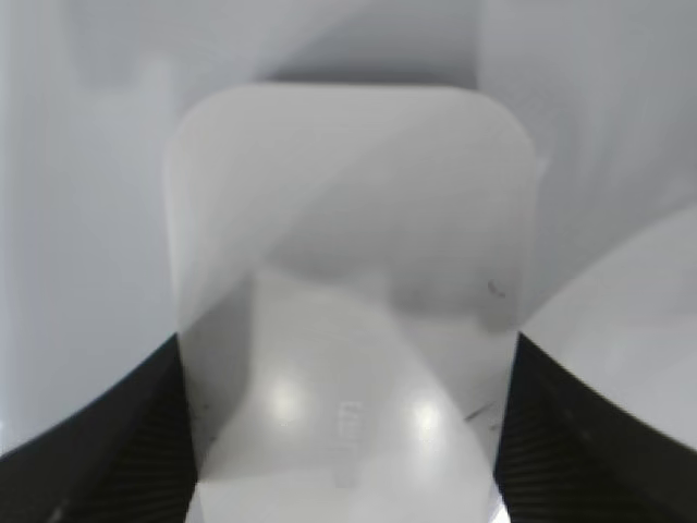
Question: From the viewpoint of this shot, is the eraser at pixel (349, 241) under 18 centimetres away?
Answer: Yes

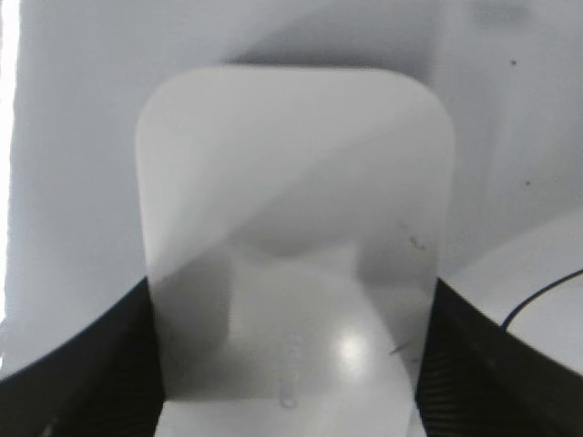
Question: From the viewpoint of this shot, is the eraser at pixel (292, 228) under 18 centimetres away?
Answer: Yes

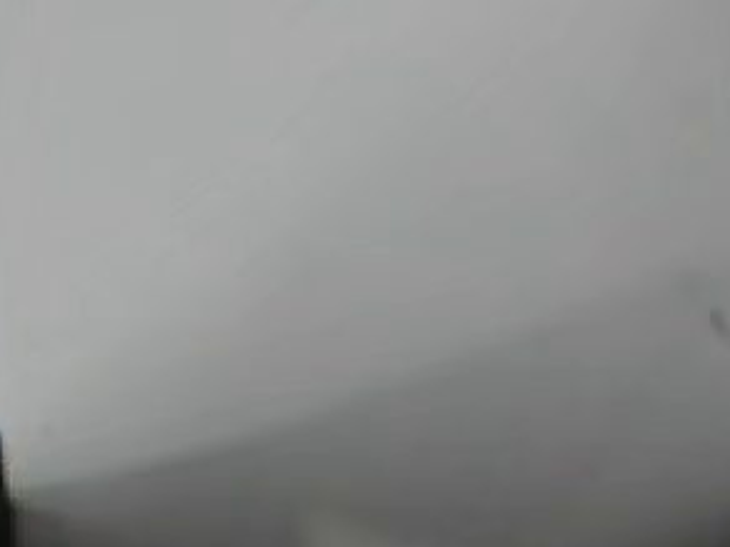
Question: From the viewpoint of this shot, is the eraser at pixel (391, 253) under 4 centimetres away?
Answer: No

